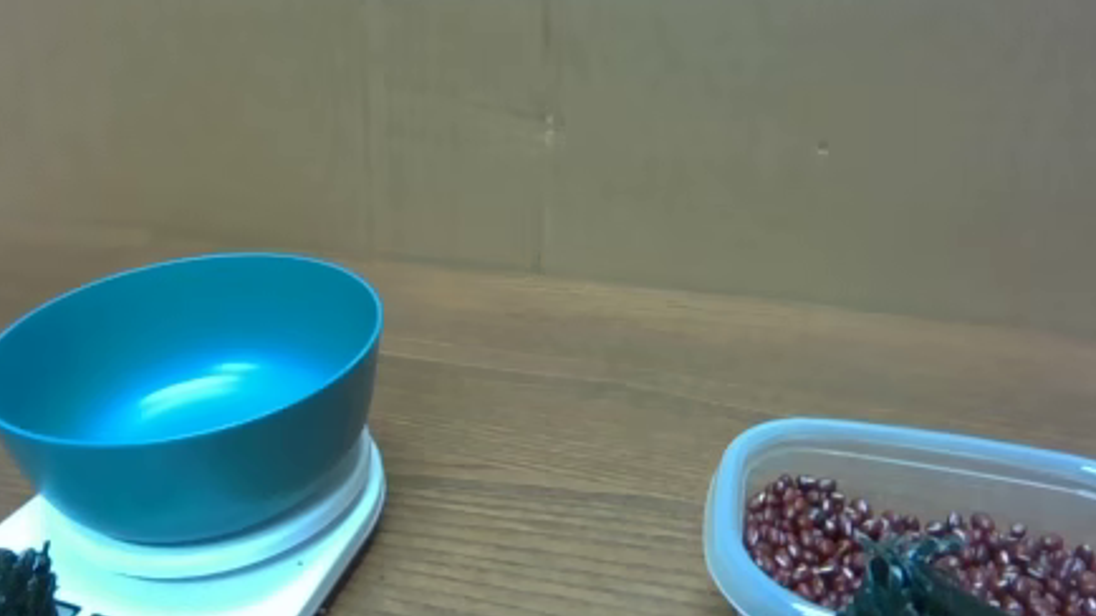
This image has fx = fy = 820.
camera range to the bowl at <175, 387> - 42.0 centimetres
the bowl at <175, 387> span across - 13.6 centimetres
